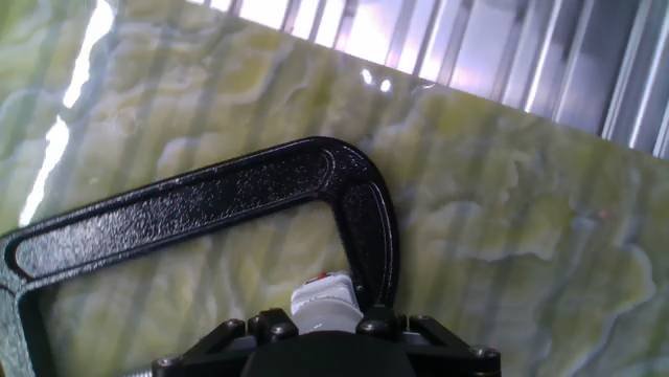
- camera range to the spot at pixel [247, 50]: 340 millimeters
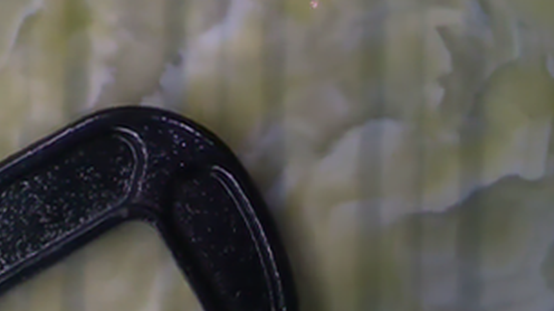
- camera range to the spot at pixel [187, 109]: 328 millimeters
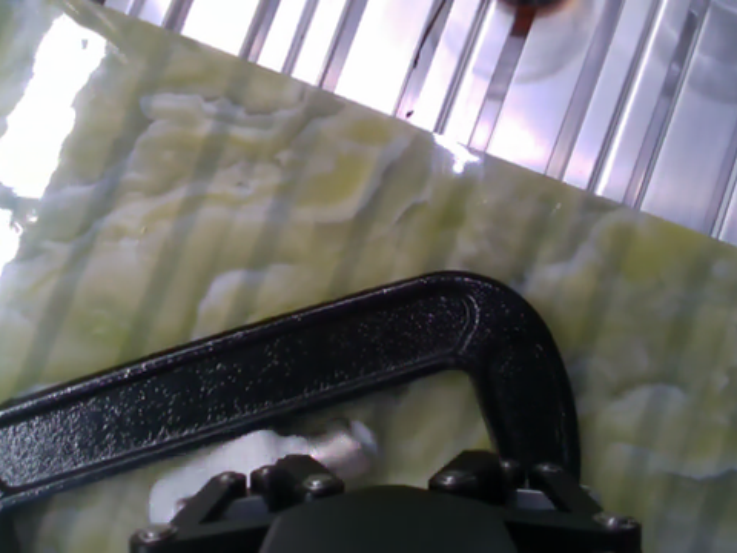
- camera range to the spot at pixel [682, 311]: 324 millimeters
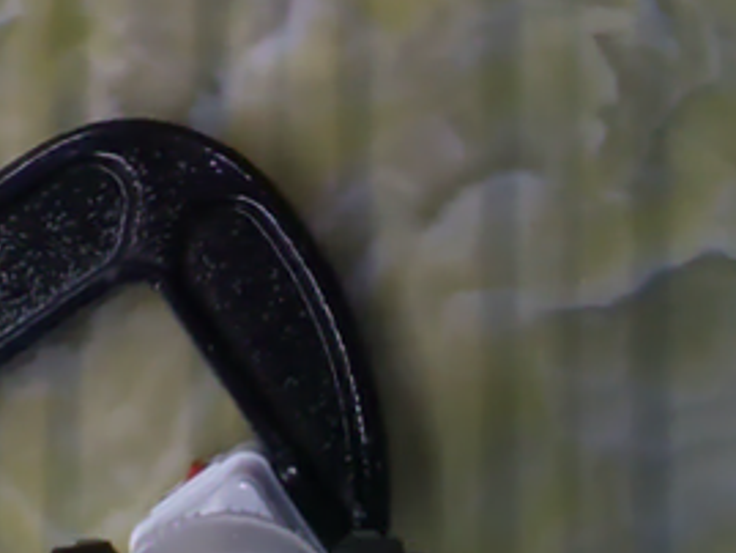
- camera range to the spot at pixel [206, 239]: 320 millimeters
